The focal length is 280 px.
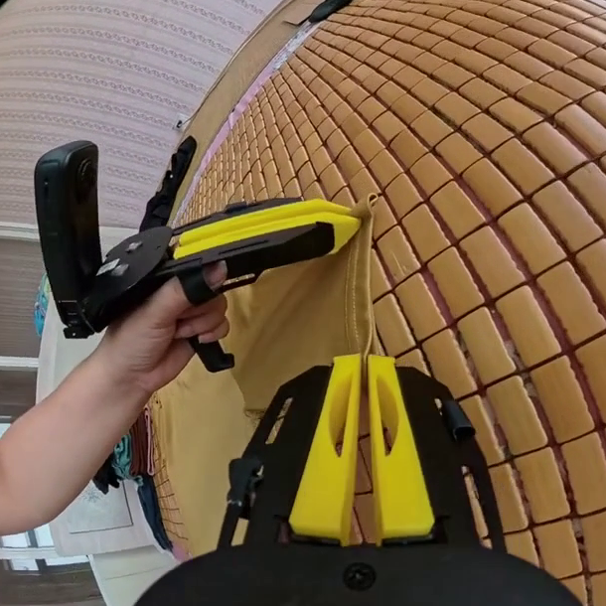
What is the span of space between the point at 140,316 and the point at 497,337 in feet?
0.673

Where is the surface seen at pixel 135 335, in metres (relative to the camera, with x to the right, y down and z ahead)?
(-0.109, 0.016, 0.166)

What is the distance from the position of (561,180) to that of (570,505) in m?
0.170

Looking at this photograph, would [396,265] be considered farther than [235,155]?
No

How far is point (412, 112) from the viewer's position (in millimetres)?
195

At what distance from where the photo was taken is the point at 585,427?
0.072 meters

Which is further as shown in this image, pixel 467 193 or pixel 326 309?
pixel 326 309

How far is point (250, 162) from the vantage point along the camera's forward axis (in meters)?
0.430

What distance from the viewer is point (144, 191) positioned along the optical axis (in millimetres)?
1687

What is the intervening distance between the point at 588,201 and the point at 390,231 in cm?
12.6

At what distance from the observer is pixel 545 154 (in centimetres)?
10.9

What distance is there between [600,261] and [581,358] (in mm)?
49

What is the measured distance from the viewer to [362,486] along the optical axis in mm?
163

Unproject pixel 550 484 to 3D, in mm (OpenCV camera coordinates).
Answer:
(116, 82, 76)

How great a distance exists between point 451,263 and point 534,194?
6.4cm

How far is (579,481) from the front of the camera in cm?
6.6

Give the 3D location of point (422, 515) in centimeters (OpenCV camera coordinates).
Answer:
(2.6, 4.8, 4.7)

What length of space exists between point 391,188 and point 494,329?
12.9 cm

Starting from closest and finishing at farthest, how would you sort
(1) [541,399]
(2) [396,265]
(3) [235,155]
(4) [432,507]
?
(4) [432,507] → (1) [541,399] → (2) [396,265] → (3) [235,155]

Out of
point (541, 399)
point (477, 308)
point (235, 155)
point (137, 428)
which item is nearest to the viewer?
point (541, 399)

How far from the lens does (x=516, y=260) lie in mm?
117

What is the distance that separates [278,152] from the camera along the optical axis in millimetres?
361

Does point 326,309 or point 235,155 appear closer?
point 326,309
